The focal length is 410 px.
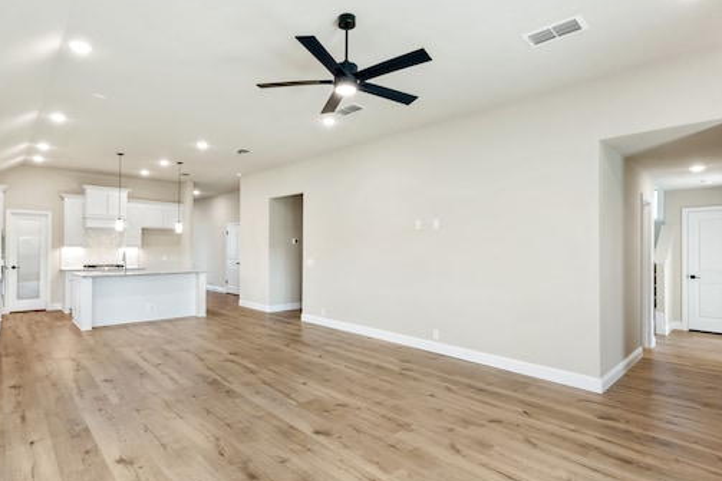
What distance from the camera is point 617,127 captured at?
389 cm

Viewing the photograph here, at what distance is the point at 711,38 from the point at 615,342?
2826mm

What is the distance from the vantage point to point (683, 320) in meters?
7.40

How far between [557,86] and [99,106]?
16.2 feet

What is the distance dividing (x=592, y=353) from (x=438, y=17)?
3.32m

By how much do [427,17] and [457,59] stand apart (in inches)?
29.2

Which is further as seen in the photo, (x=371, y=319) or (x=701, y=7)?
(x=371, y=319)

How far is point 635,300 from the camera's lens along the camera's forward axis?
17.2 ft

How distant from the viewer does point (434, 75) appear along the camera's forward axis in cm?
385

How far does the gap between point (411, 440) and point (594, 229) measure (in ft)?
8.67

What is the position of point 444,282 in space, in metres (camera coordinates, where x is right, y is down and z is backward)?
(1.02, 0.53, -5.20)

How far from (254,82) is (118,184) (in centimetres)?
681

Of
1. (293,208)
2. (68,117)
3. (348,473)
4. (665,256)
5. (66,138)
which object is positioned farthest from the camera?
(293,208)

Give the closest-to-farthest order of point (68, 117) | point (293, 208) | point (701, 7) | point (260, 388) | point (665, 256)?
point (701, 7)
point (260, 388)
point (68, 117)
point (665, 256)
point (293, 208)

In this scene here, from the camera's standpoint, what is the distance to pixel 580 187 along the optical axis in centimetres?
412

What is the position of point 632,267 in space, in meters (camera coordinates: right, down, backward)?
(3.23, 0.33, -5.14)

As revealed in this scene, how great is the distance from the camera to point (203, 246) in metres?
12.4

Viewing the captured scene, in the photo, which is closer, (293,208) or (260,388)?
(260,388)

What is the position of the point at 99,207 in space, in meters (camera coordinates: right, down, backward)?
(-5.57, -0.70, -8.28)

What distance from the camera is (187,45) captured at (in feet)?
10.3

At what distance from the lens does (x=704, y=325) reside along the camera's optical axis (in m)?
7.20

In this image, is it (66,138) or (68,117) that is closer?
(68,117)

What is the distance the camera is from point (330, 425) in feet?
10.1
